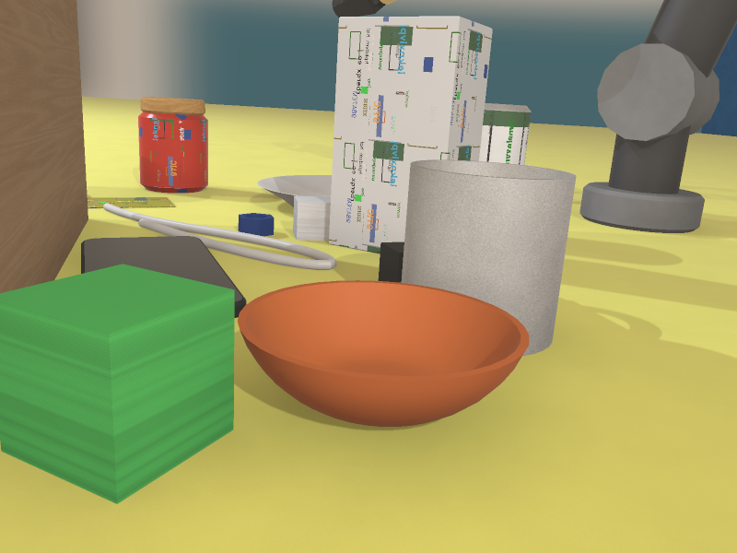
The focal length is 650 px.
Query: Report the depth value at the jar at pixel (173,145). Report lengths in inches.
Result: around 26.1 inches
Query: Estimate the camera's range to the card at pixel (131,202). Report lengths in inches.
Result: around 24.0 inches
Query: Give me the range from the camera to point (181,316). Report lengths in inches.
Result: around 7.2 inches
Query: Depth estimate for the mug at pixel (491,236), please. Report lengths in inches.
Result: around 10.8 inches
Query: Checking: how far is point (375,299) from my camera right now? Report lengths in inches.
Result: around 11.2 inches
